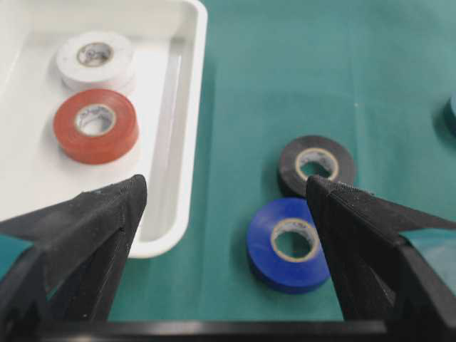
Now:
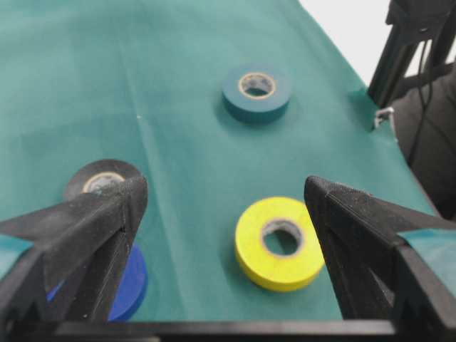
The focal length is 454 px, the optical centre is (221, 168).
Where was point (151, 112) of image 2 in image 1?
[369, 104]
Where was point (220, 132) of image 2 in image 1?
[435, 144]
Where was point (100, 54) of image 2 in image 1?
[330, 34]
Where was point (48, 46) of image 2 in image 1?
[283, 14]
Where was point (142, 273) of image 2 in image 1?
hidden
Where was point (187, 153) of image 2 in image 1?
[397, 155]
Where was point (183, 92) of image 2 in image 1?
[405, 93]
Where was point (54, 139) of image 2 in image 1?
[274, 102]
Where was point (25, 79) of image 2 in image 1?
[257, 39]
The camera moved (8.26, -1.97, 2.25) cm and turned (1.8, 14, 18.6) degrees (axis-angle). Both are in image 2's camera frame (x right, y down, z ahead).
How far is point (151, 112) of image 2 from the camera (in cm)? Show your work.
In image 1: (369, 104)
Lens distortion: small
With the camera's turn undone = (369, 104) rotated by (-1.8, -14, -18.6) degrees = (230, 96)
Shift in x = 230 - 151 = 79 px
Pixels from centre = 230 - 221 = 9 px
Depth = (focal length × move right - pixels from centre × move ahead) / shift = (454 × 8.26 - 9 × 2.25) / 79 = (3750.04 - 20.25) / 79 = 3729.79 / 79 = 47.2 cm
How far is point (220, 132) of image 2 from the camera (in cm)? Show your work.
In image 1: (435, 144)
Lens distortion: small
With the camera's turn undone = (435, 144) rotated by (-1.8, -14, -18.6) degrees = (298, 115)
Shift in x = 298 - 220 = 78 px
Pixels from centre = 298 - 221 = 77 px
Depth = (focal length × move right - pixels from centre × move ahead) / shift = (454 × 8.26 - 77 × 2.25) / 78 = (3750.04 - 173.25) / 78 = 3576.79 / 78 = 45.9 cm
